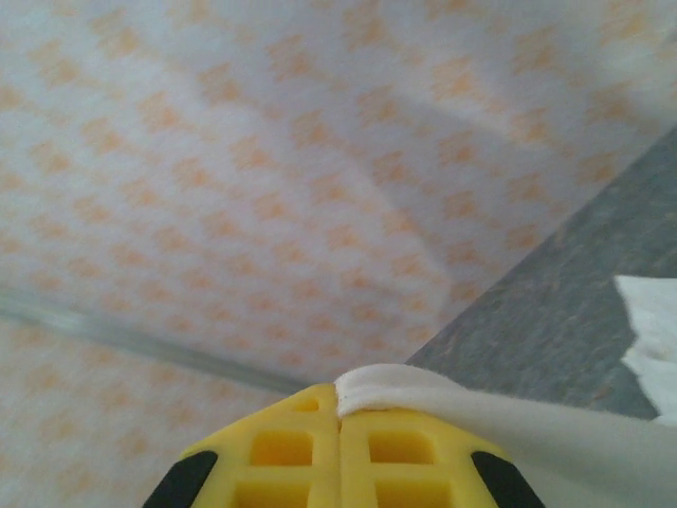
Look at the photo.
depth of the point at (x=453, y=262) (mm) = 695
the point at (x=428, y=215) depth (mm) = 631
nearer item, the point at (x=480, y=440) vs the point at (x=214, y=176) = point at (x=480, y=440)
